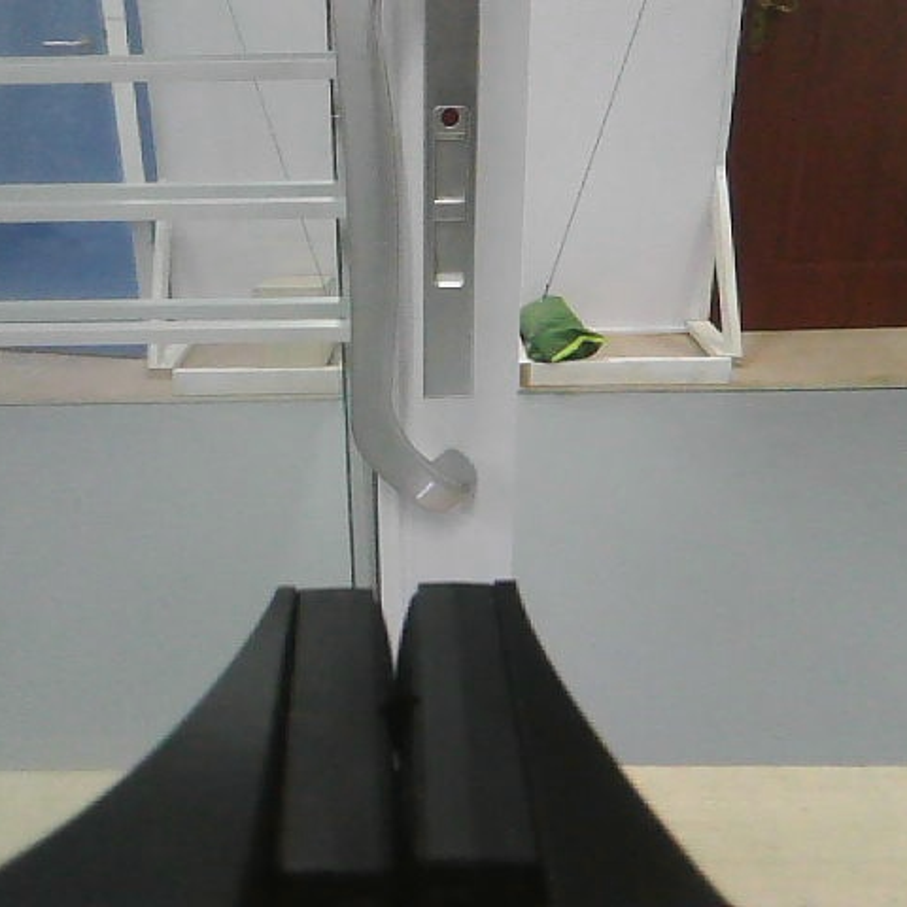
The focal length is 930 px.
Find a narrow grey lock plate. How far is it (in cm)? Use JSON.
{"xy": [448, 152], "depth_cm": 45.8}
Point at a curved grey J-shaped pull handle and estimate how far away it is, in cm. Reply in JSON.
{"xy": [441, 482], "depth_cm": 50.7}
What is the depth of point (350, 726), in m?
0.088
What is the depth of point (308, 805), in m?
0.078
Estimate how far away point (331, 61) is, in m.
0.462
